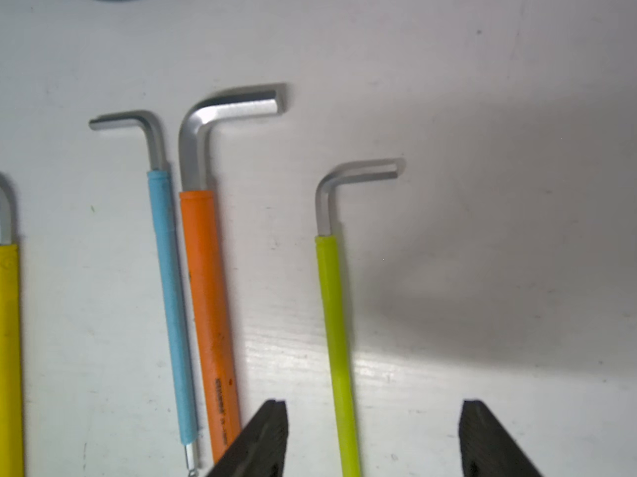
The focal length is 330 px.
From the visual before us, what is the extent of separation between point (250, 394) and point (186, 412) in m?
0.028

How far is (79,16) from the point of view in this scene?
0.147 metres

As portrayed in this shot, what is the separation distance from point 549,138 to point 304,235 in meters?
0.097

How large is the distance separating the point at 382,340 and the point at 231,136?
0.318 feet

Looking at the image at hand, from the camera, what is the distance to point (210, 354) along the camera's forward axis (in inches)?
5.60

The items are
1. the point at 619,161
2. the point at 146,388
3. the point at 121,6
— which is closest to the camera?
the point at 619,161

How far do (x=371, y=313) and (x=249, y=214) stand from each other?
6.2 cm

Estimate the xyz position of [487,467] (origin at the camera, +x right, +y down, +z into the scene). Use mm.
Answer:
(39, 49, 72)

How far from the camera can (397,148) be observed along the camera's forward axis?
12.2 cm

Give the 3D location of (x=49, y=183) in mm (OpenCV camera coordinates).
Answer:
(-114, -22, 161)

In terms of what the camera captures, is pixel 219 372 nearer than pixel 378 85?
No

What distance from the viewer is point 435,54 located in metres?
0.114

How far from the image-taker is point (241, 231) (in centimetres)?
14.2

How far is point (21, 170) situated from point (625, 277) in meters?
0.249

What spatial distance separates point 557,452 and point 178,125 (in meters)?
0.194

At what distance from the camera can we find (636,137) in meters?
0.101

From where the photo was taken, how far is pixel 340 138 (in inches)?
5.00

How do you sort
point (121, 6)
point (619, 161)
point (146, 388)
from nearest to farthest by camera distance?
point (619, 161) → point (121, 6) → point (146, 388)

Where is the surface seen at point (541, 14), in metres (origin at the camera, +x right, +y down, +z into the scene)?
(0.078, -0.073, 0.104)

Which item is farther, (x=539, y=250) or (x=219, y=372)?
(x=219, y=372)

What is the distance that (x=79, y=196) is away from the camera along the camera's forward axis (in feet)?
0.520

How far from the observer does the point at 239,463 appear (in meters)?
0.076
